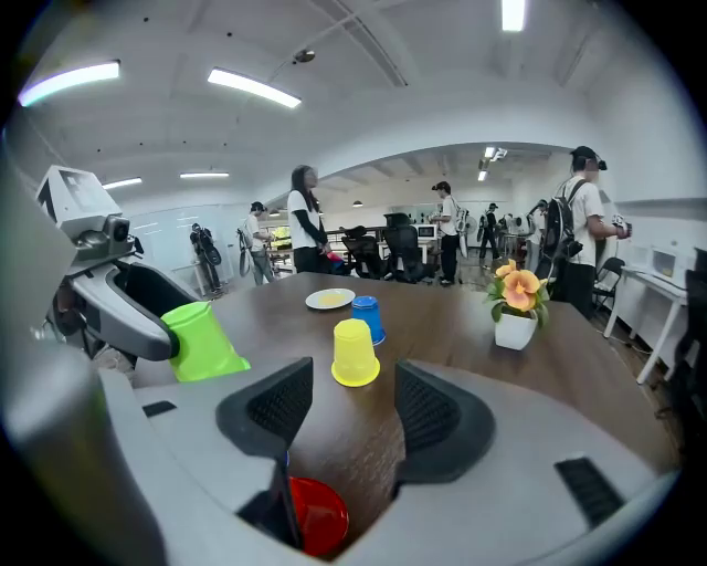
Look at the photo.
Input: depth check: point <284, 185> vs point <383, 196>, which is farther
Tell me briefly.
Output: Point <383, 196> lies farther out.
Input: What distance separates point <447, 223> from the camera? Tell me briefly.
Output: Estimated at 2.33 meters.
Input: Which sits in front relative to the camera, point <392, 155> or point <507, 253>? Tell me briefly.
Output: I'd say point <392, 155>.
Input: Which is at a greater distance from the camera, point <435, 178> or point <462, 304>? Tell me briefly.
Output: Probably point <435, 178>.
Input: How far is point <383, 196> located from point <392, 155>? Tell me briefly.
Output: It's about 2.48 meters.
